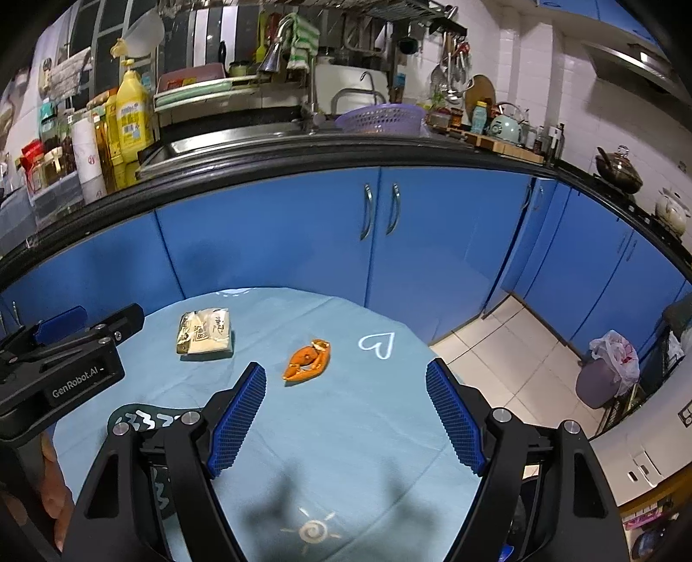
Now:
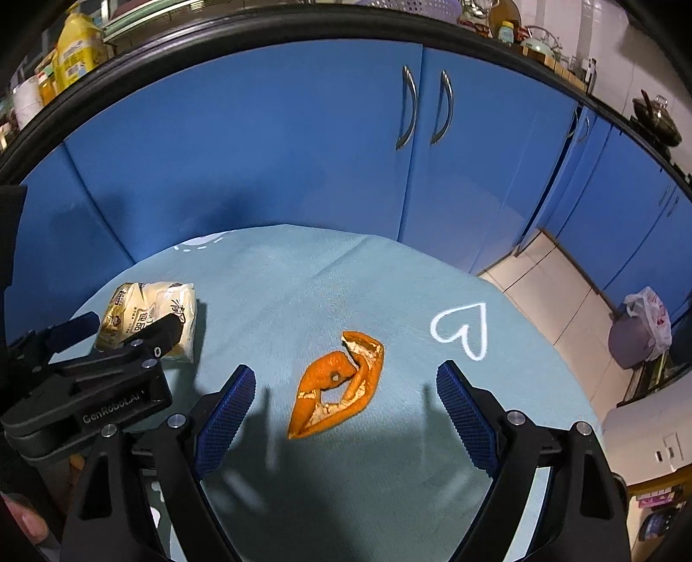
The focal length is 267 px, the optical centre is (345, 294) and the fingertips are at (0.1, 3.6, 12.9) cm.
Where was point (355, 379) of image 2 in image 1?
[317, 359]
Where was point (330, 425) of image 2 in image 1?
[303, 378]
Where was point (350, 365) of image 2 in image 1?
[314, 353]
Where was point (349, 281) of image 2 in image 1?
[318, 318]
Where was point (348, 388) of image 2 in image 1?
[313, 363]
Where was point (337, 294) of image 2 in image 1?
[311, 325]
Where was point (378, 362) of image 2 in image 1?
[327, 351]
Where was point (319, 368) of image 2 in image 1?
[300, 353]
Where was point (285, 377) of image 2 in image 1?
[280, 361]
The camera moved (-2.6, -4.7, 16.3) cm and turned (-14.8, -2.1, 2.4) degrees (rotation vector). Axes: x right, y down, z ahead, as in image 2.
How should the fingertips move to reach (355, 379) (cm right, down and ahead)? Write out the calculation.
Match in image 1: (317, 359)
Lens distortion: small
Without the rotation = (317, 359) rotated by (14.8, 2.1, -2.4) degrees = (329, 290)
Disparity in y = 290 − 379 = -89 px
Pixels from centre = 290 − 294 = -4 px
Depth = (focal length × move down − pixels from centre × move ahead) ÷ disparity = (267 × (-4.7) − (-4) × 16.3) ÷ (-89) = (-1254.9 − (-65.2)) ÷ (-89) = -1189.7 ÷ (-89) = 13.4 cm
Right of the camera ≈ 0.5 cm
Down from the camera ≈ 4.4 cm
From the fingertips = (right, down, depth) − fingertips = (0.5, 4.4, 13.4) − (0.1, 3.6, 12.9) = (0.4, 0.8, 0.5) cm
Between the fingers? yes
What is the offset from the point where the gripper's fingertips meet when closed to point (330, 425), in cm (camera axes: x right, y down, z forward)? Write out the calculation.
Match in image 1: (303, 378)
Lens distortion: small
Without the rotation = (303, 378) rotated by (14.8, 2.1, -2.4) degrees = (317, 308)
Disparity in y = 308 − 425 = -117 px
Pixels from centre = 308 − 294 = 14 px
Depth = (focal length × move down − pixels from centre × move ahead) ÷ disparity = (267 × (-4.7) − 14 × 16.3) ÷ (-117) = (-1254.9 − 228.2) ÷ (-117) = -1483.1 ÷ (-117) = 12.7 cm
Right of the camera ≈ -0.8 cm
Down from the camera ≈ 6.9 cm
From the fingertips = (right, down, depth) − fingertips = (-0.8, 6.9, 12.7) − (0.1, 3.6, 12.9) = (-0.9, 3.3, -0.2) cm
Between the fingers? no
